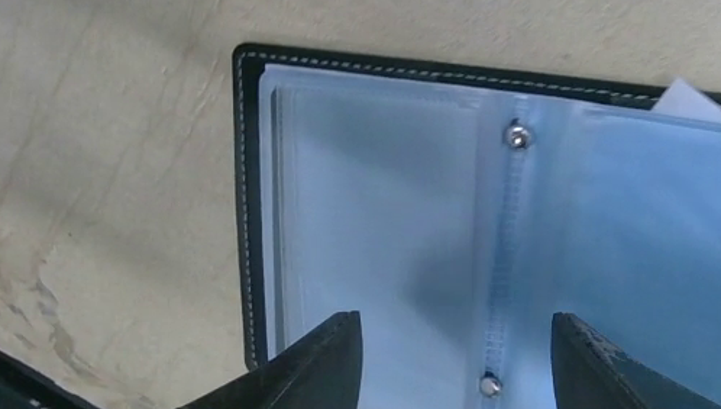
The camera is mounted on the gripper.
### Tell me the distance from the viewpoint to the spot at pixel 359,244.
6.8in

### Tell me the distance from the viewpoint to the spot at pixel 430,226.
6.4in

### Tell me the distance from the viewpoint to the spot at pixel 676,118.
5.1in

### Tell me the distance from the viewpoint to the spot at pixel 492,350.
6.5in

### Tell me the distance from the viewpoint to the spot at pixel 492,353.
6.5in

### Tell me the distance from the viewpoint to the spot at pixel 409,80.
6.3in

